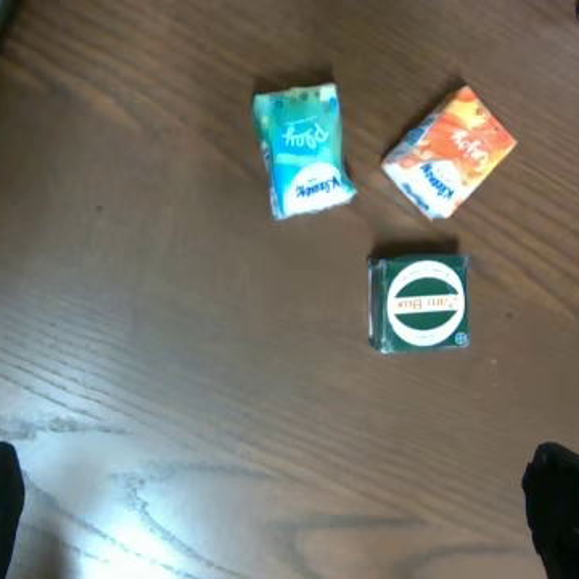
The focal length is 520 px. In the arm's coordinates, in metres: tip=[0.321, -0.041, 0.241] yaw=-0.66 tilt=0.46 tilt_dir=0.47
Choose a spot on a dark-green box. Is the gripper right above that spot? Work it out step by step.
Dark-green box: pixel (417, 282)
Going straight down, the gripper lands at: (187, 325)
Gap right in the picture ≈ 0.146 m
Gap up in the picture ≈ 0.031 m
Picture right, in the arm's axes = (cos(yaw), sin(yaw)) = (cos(-0.66), sin(-0.66)) = (0.790, -0.613)
Picture up, in the arm's axes = (-sin(yaw), cos(yaw)) = (0.613, 0.790)
Move = gap right × picture right + gap up × picture up = 0.146 × (0.790, -0.613) + 0.031 × (0.613, 0.790) = (0.134, -0.065) m
Target = tip + move = (0.321, -0.041) + (0.134, -0.065) = (0.455, -0.106) m
Length of the move = √(0.134² + (-0.065)²) = 0.149 m
Lined up (within 0.02 m)? 0.149 ≥ 0.02, so no
